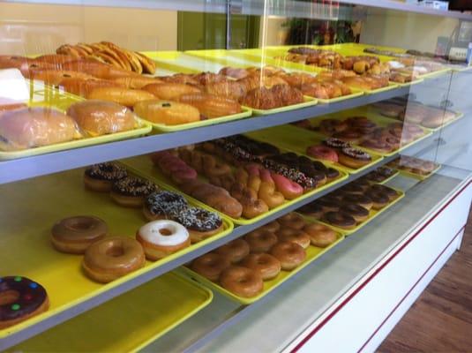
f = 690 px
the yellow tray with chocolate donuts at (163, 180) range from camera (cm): 149.1
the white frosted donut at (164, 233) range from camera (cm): 124.3
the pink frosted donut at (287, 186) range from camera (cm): 149.2
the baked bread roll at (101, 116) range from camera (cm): 107.4
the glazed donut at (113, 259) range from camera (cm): 113.3
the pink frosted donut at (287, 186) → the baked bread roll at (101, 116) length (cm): 53.7
